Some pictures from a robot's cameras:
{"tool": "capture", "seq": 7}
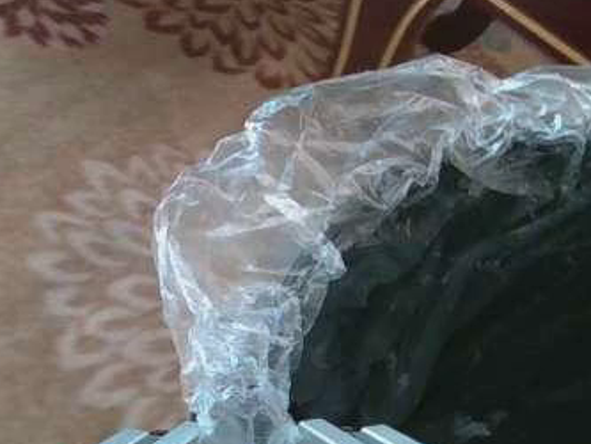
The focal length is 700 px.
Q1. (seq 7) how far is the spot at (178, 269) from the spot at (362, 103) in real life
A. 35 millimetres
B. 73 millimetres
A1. B. 73 millimetres

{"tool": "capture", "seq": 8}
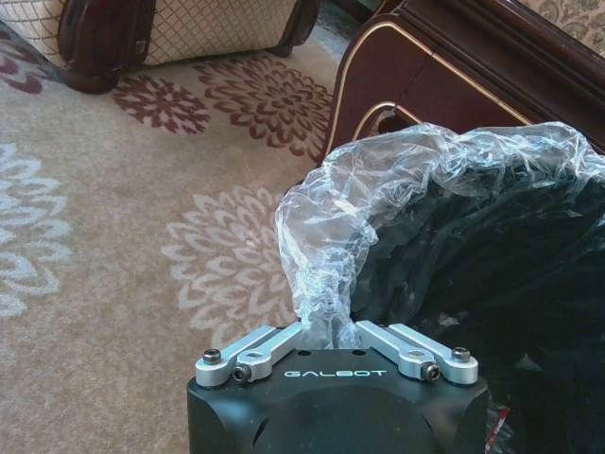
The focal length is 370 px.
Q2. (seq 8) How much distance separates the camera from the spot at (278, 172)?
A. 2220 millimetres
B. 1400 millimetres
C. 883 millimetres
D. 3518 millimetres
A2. C. 883 millimetres

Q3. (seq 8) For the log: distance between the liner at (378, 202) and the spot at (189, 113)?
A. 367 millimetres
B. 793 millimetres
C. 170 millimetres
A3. B. 793 millimetres

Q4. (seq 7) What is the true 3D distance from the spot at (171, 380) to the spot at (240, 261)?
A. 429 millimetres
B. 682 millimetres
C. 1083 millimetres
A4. A. 429 millimetres

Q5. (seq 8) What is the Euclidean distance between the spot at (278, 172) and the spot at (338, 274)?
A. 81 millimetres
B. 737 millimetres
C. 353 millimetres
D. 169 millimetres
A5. B. 737 millimetres

